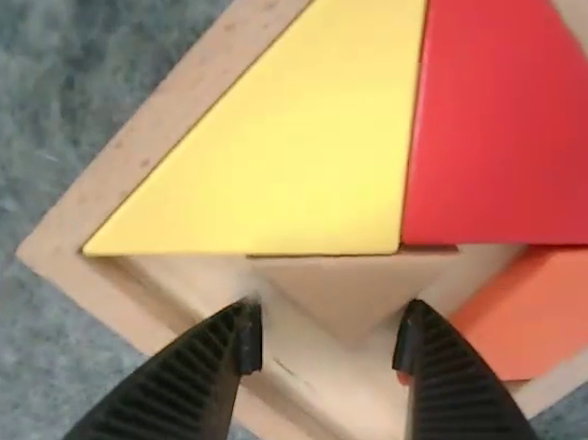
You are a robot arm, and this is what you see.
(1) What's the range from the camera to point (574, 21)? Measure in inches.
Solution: 3.8 in
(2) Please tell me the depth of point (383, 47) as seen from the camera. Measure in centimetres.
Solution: 9.7 cm
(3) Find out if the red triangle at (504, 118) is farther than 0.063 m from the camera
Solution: Yes
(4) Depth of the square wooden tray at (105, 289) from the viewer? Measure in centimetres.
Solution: 11.6 cm
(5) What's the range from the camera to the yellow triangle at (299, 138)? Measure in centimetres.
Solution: 10.5 cm
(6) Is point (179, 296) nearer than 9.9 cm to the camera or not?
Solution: No
